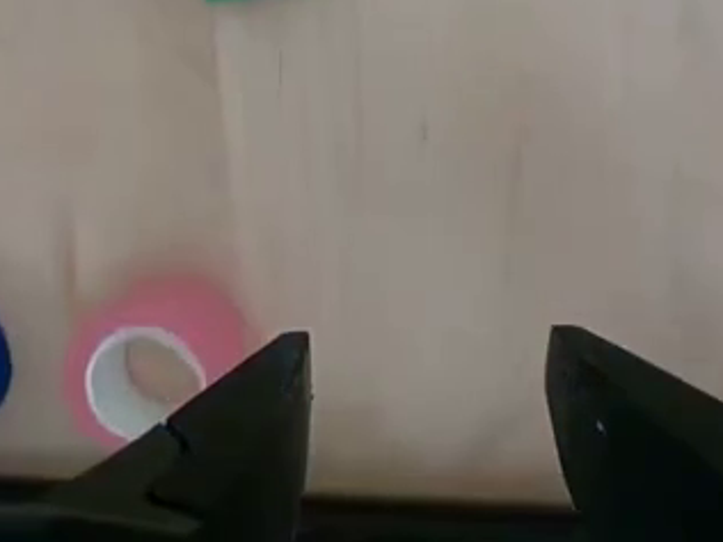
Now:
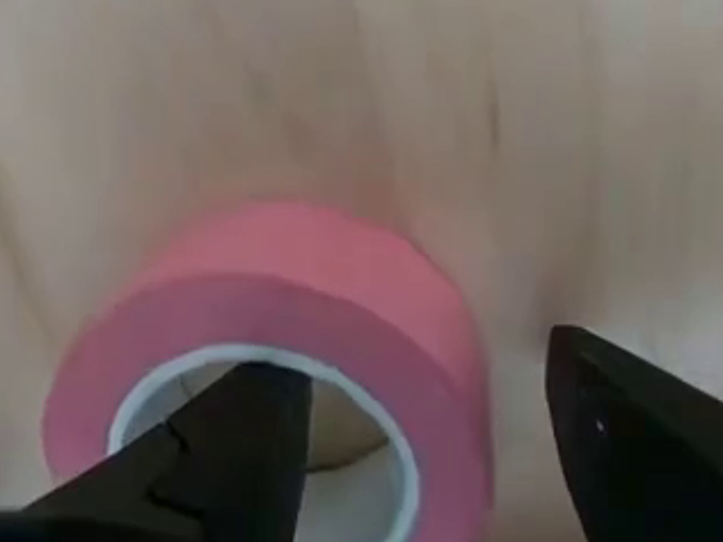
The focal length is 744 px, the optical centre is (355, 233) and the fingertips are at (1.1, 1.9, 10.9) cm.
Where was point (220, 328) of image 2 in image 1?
[155, 316]
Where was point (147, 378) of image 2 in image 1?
[109, 340]
